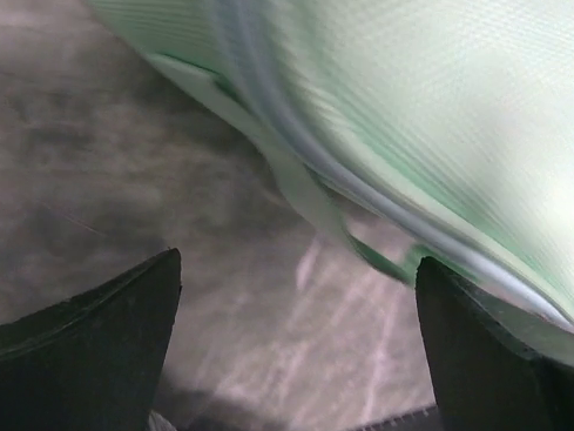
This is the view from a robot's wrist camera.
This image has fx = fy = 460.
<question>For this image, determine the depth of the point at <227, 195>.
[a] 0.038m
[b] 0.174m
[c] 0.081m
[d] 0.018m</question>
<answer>b</answer>
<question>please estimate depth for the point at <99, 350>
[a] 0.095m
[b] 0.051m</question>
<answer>a</answer>
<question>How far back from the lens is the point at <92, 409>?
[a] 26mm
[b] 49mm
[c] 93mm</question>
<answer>c</answer>
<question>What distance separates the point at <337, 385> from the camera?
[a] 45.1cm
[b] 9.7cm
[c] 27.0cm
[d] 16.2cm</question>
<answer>c</answer>
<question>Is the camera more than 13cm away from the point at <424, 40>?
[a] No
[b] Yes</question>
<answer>a</answer>
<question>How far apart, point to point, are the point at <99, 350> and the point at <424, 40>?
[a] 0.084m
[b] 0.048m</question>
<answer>a</answer>
